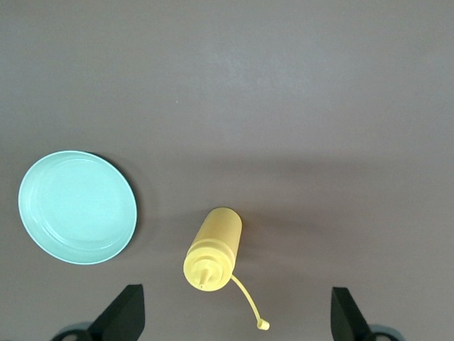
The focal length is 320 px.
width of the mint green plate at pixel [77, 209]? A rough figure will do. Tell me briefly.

196 millimeters or so.

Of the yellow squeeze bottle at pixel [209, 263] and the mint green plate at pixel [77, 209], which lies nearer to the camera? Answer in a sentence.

I'd say the yellow squeeze bottle.

